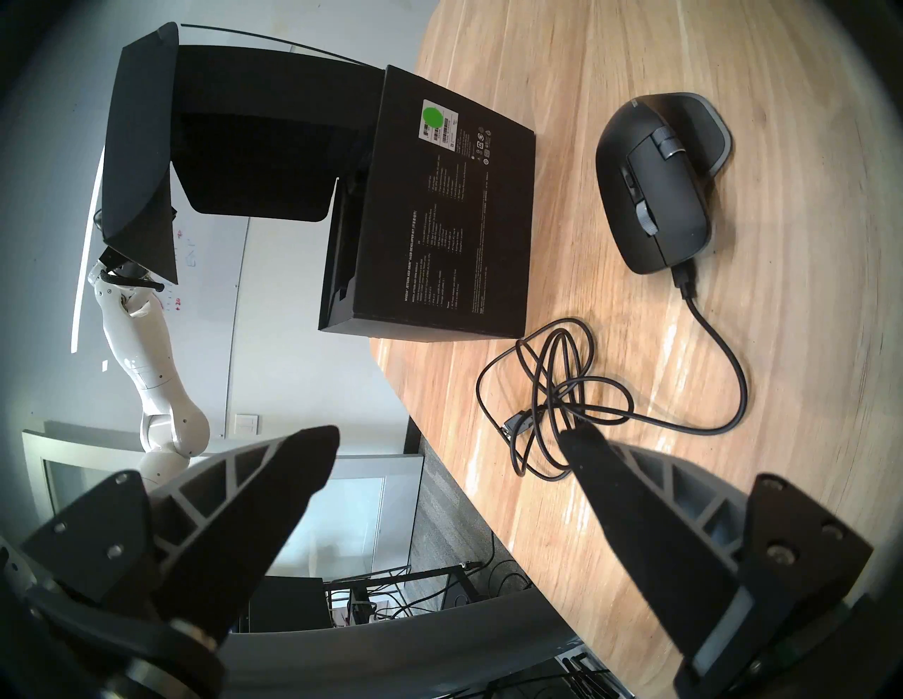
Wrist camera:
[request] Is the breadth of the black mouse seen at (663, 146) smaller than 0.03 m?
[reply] no
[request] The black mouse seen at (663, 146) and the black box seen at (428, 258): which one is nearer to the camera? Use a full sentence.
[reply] Of the black mouse seen at (663, 146) and the black box seen at (428, 258), the camera is closer to the black mouse.
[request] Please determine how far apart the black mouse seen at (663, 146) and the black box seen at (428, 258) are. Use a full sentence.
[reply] The straight-line distance between the black mouse seen at (663, 146) and the black box seen at (428, 258) is 6.6 in.
